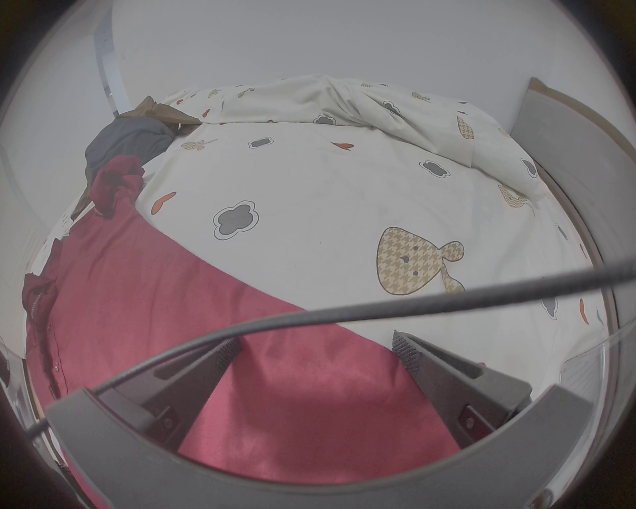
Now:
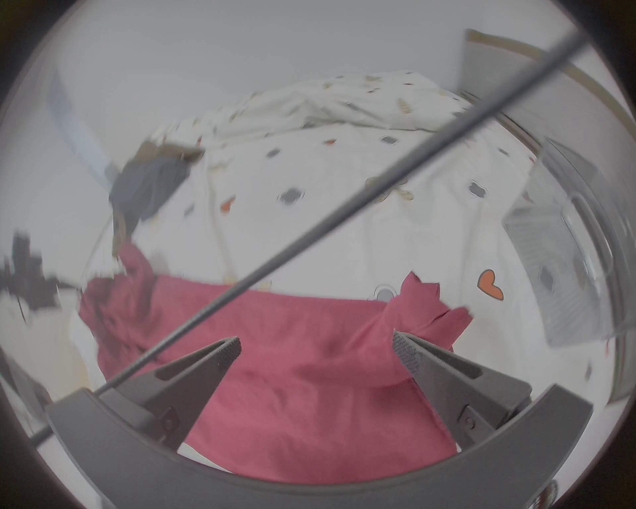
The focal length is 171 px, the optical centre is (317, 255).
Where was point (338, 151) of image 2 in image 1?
[354, 163]
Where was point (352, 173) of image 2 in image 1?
[361, 206]
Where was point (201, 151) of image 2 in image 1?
[196, 125]
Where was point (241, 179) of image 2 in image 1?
[201, 168]
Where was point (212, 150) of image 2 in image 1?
[206, 126]
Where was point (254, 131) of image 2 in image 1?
[258, 114]
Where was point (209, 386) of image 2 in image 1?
on the gripper
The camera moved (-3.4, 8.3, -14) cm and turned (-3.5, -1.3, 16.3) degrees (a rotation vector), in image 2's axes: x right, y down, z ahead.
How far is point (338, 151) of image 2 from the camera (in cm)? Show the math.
In image 1: (354, 163)
Lens distortion: too large to triangulate
Depth ≈ 33.3 cm
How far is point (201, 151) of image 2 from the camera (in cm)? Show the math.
In image 1: (196, 125)
Lens distortion: too large to triangulate
Depth ≈ 51.6 cm
